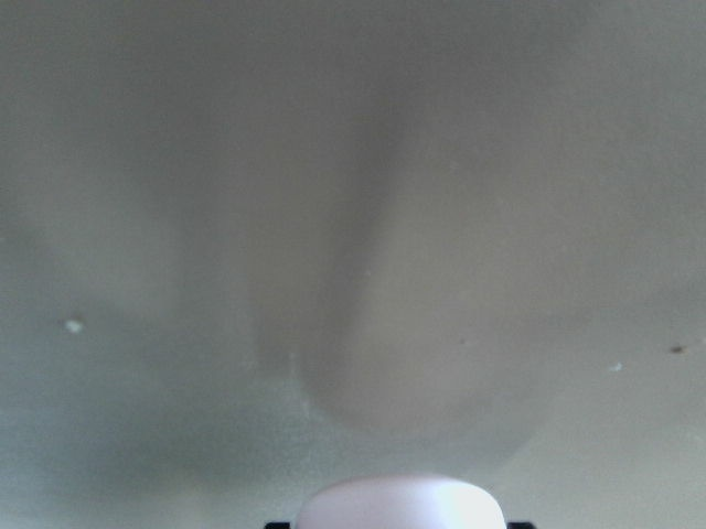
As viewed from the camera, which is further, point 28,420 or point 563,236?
point 28,420

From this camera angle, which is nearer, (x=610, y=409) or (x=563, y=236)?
(x=563, y=236)

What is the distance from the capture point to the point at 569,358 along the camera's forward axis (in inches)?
5.02

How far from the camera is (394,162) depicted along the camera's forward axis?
0.083m

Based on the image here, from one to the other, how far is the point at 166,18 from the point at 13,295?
0.070 meters

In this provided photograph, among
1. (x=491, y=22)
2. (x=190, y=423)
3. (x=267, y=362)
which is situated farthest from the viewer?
(x=190, y=423)

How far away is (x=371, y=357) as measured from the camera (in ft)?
0.406

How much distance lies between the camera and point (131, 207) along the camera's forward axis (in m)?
0.088

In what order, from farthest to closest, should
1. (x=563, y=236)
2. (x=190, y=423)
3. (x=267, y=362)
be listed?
(x=190, y=423), (x=267, y=362), (x=563, y=236)

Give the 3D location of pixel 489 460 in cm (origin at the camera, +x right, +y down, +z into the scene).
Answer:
(4.5, 6.6, 17.0)

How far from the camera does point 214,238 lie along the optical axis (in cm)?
9.4

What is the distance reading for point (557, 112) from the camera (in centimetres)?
7.8

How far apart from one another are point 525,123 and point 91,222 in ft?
0.246

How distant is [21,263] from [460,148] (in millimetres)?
84

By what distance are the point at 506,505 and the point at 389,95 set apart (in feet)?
0.612

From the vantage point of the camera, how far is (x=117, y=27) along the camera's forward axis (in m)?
0.066

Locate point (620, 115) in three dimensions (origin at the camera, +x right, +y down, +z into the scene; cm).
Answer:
(4.1, -2.3, 7.8)

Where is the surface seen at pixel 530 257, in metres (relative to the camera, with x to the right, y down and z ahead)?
(0.035, -0.001, 0.100)

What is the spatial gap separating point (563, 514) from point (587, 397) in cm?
10.2

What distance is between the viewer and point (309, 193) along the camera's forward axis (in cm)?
8.7

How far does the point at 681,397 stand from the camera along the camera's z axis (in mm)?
145

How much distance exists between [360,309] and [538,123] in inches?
2.05

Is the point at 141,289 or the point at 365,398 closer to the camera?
the point at 141,289
